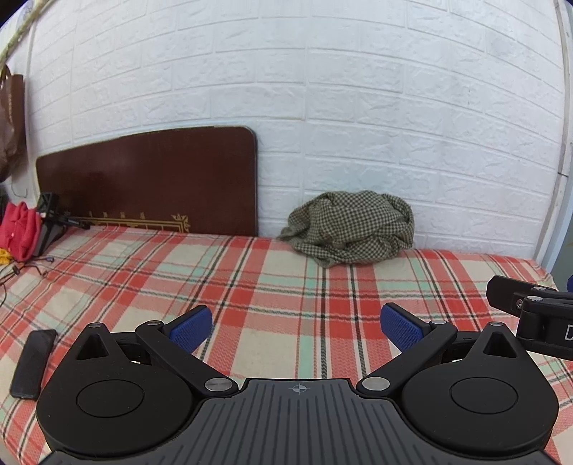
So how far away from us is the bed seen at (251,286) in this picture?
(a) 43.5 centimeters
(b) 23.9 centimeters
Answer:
(a)
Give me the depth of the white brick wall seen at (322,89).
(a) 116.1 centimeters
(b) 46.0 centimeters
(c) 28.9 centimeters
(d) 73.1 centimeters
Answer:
(b)
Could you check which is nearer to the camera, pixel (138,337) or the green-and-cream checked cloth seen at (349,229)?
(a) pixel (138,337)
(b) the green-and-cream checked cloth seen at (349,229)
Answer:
(a)
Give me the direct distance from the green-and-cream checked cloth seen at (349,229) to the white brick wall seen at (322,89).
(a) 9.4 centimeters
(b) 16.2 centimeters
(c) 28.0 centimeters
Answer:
(c)
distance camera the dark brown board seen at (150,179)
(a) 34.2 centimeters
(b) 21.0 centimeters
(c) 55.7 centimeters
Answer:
(c)
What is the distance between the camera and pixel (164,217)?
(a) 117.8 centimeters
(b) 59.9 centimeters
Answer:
(b)
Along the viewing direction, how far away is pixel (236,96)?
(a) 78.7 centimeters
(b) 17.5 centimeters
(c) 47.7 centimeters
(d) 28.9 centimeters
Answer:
(c)
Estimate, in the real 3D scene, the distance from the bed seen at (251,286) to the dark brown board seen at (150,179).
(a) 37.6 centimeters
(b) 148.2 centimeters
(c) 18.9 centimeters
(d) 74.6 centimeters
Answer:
(a)
